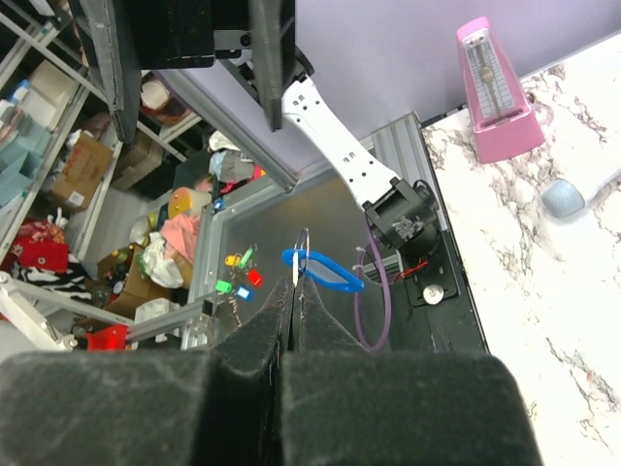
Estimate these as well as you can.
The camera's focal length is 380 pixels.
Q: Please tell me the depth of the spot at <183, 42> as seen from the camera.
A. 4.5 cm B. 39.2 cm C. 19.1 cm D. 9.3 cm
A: C
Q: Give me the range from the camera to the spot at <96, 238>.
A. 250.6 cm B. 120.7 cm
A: A
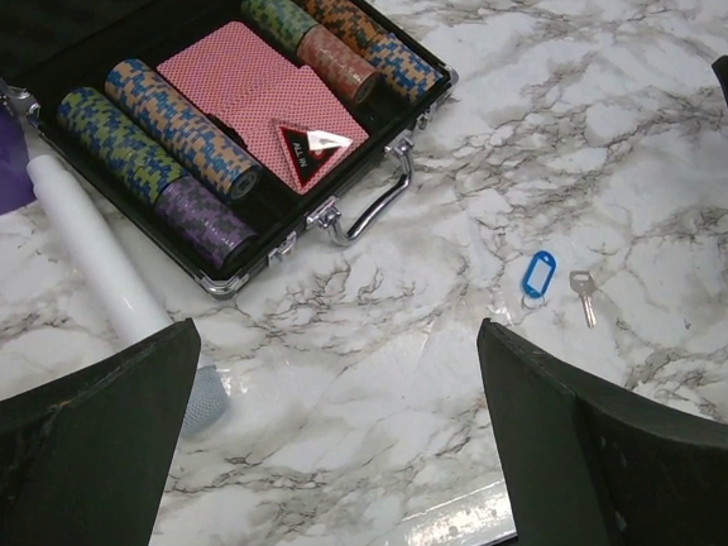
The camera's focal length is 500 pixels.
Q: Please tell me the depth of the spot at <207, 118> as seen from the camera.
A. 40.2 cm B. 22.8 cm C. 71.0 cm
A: A
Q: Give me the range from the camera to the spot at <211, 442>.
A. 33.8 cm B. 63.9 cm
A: A
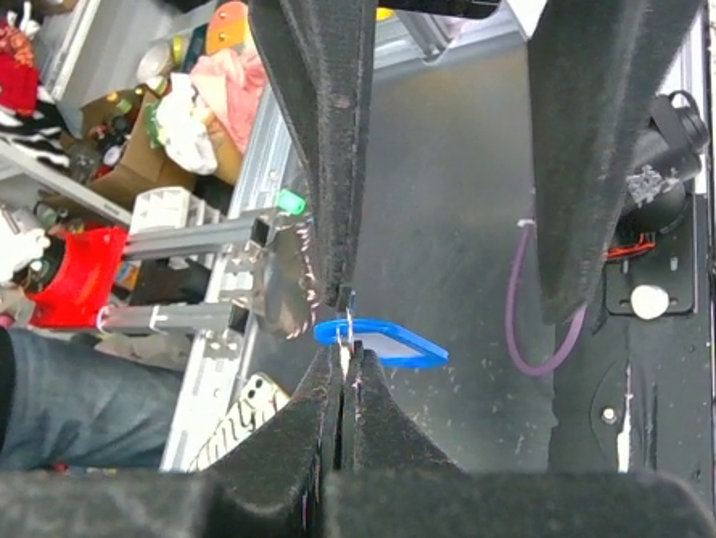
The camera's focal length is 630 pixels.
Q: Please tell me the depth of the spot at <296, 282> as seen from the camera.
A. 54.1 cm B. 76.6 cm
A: B
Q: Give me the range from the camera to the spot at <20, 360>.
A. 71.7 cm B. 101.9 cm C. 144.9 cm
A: B
